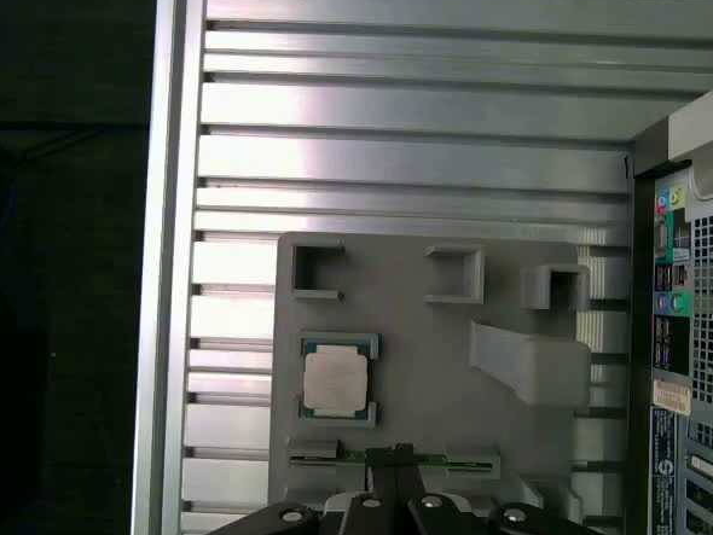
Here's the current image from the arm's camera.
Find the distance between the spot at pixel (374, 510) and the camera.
10.6 cm
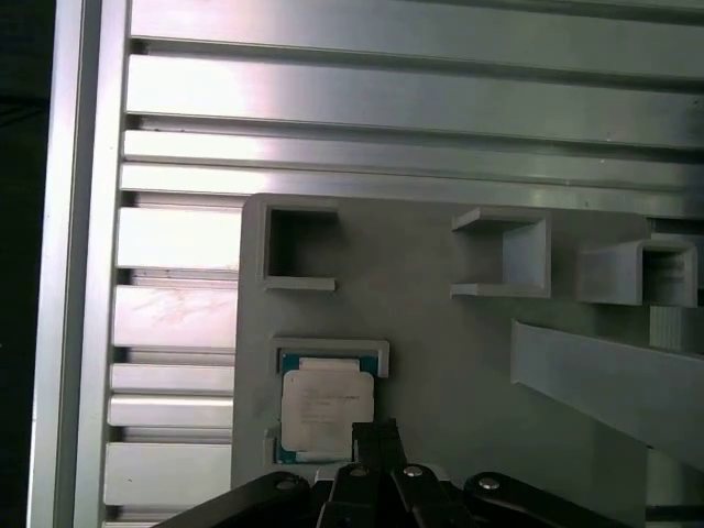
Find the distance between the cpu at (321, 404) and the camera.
20.4 cm
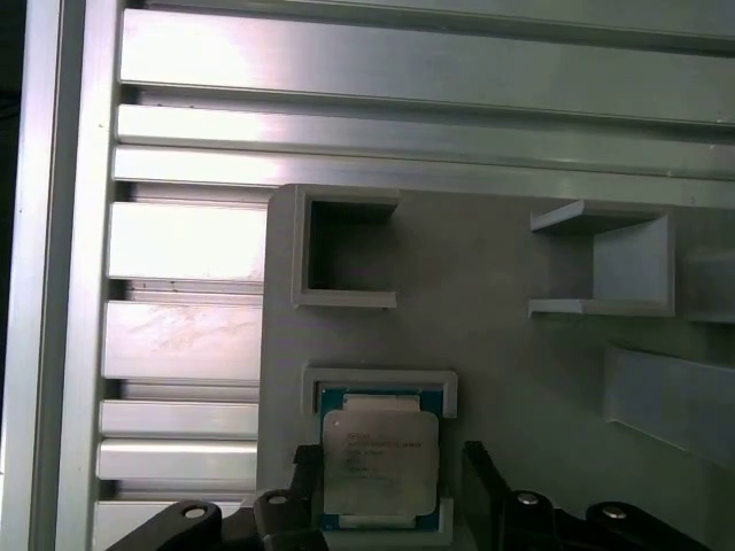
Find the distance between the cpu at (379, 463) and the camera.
16.5 cm
